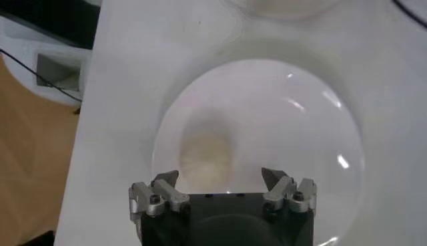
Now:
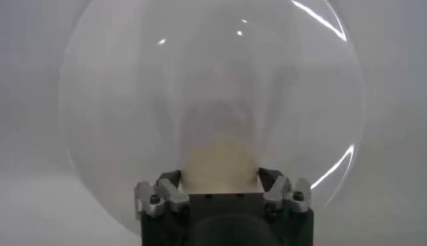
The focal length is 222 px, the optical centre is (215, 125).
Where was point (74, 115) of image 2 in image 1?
[159, 158]
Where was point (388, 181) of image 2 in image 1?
out of view
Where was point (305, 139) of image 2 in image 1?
[317, 204]
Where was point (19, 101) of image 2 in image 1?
[121, 139]
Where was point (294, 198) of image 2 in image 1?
on the gripper
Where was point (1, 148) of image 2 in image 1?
[104, 169]
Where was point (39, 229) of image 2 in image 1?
[118, 230]
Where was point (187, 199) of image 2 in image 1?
on the gripper
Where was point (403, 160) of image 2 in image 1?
[392, 235]
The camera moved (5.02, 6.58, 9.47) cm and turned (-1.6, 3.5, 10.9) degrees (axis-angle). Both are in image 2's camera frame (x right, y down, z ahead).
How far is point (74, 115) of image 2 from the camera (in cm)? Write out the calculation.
Match in image 1: (159, 158)
Lens distortion: small
Without the rotation = (159, 158) rotated by (1.6, -3.5, -10.9) degrees = (152, 164)
Disparity in x = 152 − 74 = 78 px
Pixels from centre = 152 − 215 = -63 px
Depth = (focal length × move right − pixels from centre × move ahead) / disparity = (222 × 5.02 − (-63) × 9.47) / 78 = (1114.44 − (-596.61)) / 78 = 1711.05 / 78 = 21.9 cm
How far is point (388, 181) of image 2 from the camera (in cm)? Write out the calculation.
Match in image 1: out of view, so can't triangulate
Depth ≈ 26.9 cm
